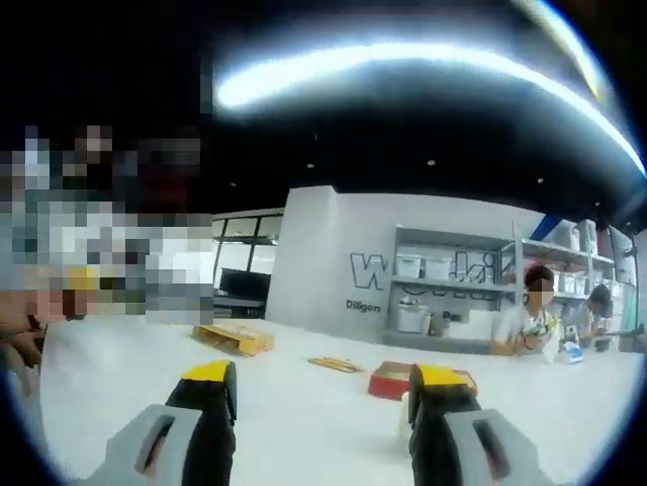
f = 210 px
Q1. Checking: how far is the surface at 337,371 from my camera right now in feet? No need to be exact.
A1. 2 ft.

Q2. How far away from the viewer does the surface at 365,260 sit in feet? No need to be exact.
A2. 9 ft.

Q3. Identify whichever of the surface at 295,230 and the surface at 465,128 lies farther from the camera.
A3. The surface at 295,230.

